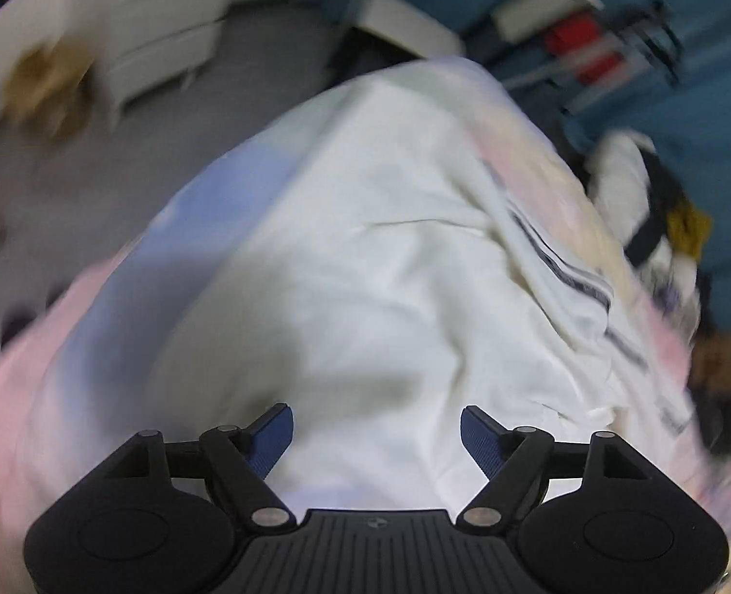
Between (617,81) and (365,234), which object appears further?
(617,81)

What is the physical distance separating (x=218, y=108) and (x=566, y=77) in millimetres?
1276

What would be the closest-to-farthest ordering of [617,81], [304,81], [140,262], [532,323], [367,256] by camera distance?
[140,262] < [367,256] < [532,323] < [617,81] < [304,81]

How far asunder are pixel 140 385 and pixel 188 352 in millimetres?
37

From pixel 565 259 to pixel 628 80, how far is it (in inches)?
50.55

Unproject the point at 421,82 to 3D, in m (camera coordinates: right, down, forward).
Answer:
(0.074, -0.303, 0.440)

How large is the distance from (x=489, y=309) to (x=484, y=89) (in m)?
0.40

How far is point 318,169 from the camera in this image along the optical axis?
266 millimetres

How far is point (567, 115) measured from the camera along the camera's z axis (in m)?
1.13

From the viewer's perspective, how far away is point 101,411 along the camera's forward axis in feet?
0.54

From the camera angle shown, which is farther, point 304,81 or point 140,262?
point 304,81

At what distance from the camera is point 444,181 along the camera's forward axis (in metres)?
0.32

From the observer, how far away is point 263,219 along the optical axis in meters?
0.24

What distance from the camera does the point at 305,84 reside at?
1214 mm

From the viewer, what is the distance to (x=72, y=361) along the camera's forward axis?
165mm

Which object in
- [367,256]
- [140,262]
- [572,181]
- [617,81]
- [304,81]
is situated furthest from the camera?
[304,81]

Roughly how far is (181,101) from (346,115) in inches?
40.17

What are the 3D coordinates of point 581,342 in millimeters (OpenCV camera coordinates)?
(248, 48, 362)

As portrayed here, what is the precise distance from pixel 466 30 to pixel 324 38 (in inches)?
25.52

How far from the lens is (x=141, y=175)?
827 mm

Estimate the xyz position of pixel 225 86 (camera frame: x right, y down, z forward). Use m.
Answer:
(-0.491, -0.742, 1.045)

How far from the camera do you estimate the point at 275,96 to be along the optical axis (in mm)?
1130

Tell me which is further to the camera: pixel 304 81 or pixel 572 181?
pixel 304 81
